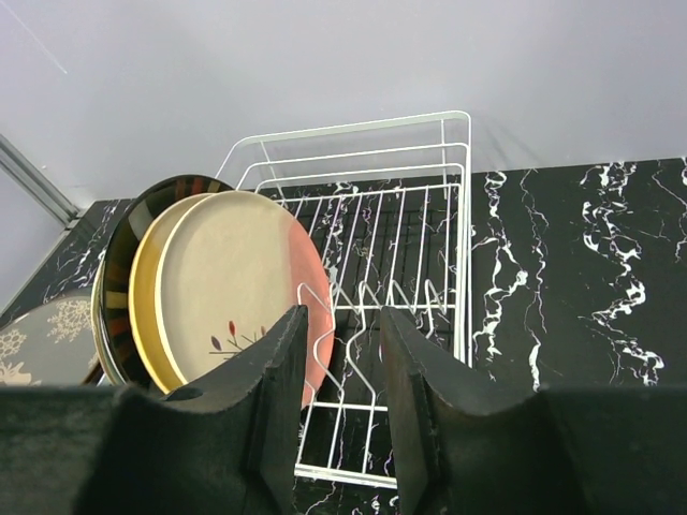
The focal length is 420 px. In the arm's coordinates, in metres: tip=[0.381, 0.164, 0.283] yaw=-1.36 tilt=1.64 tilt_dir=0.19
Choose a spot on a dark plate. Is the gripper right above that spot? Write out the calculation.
Dark plate: at (158, 197)
Spot straight below the gripper: (434, 510)
Offset right in the picture: about -0.171 m
Offset up in the picture: about 0.187 m
Picture right, in the arm's axes = (cos(yaw), sin(yaw)) = (cos(-1.36), sin(-1.36)) = (0.209, -0.978)
Picture up, in the arm's axes = (-sin(yaw), cos(yaw)) = (0.978, 0.209)
Move = offset right * picture right + offset up * picture up = -0.171 * (0.209, -0.978) + 0.187 * (0.978, 0.209) = (0.147, 0.206) m
Target = tip + move = (0.381, 0.164) + (0.147, 0.206) = (0.528, 0.370) m
Length of the move = sqrt(0.147^2 + 0.206^2) = 0.253 m
Lined up (within 0.02 m)? 0.253 >= 0.02, so no
